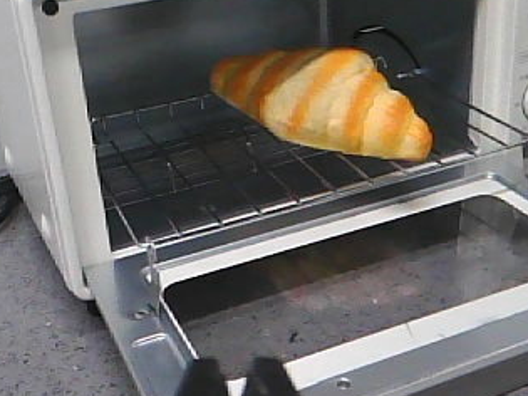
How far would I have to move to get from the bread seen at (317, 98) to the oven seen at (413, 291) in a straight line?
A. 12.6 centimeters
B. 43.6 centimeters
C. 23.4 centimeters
A. 12.6 centimeters
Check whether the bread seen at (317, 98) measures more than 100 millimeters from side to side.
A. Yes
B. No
B. No
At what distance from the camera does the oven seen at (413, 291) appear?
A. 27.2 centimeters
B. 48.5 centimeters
B. 48.5 centimeters
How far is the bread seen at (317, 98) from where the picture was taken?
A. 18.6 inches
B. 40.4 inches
A. 18.6 inches
